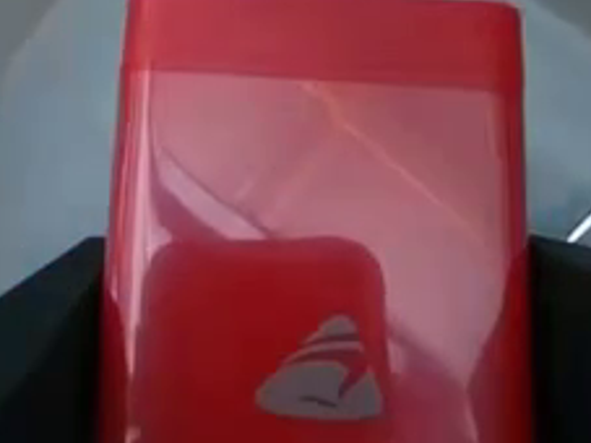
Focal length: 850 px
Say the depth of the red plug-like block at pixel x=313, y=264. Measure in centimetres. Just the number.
8.6
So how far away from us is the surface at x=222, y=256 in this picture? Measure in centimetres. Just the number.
8.6
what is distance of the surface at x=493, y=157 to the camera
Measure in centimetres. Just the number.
8.9
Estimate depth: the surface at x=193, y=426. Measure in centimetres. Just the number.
8.4
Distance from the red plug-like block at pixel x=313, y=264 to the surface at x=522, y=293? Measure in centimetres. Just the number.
2.2
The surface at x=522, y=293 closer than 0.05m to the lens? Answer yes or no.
no
